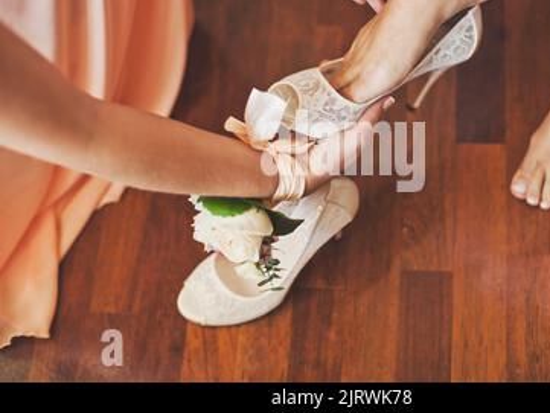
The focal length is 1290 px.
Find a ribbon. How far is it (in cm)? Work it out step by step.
Position in the image: (265, 142)
Edge pixels: (250, 93), (300, 197)
Size in the image = sqrt((300 - 250)**2 + (197 - 93)**2) = 115 px
True size ~ 10.8 cm
Depth = focal length * true size / size in the image = 1290 * 10.8 / 115 = 121.1 cm
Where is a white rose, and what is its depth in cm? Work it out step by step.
Position in the image: (233, 233)
Edge pixels: (194, 230), (268, 235)
Size in the image = sqrt((268 - 194)**2 + (235 - 230)**2) = 74 px
True size ~ 6.7 cm
Depth = focal length * true size / size in the image = 1290 * 6.7 / 74 = 116.8 cm
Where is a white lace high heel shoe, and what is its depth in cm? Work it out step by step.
Position in the image: (343, 112)
Edge pixels: (284, 116), (480, 35)
Size in the image = sqrt((480 - 284)**2 + (116 - 35)**2) = 212 px
True size ~ 21.0 cm
Depth = focal length * true size / size in the image = 1290 * 21.0 / 212 = 127.8 cm
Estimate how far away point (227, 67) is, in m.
1.47
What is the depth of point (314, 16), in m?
1.49
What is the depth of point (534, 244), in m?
1.37
